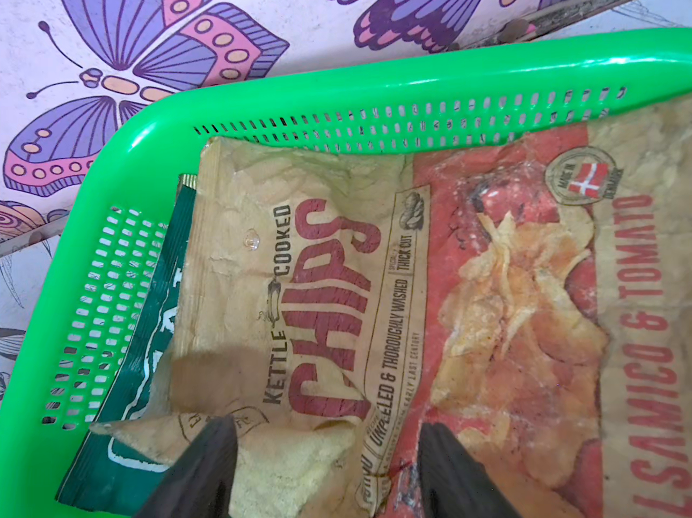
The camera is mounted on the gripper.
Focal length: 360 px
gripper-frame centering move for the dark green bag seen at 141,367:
Left by 4.8 in, then down by 3.5 in.
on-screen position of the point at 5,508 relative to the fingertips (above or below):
Below.
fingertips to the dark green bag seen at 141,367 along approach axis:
4.4 in.
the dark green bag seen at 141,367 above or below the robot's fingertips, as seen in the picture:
Above.
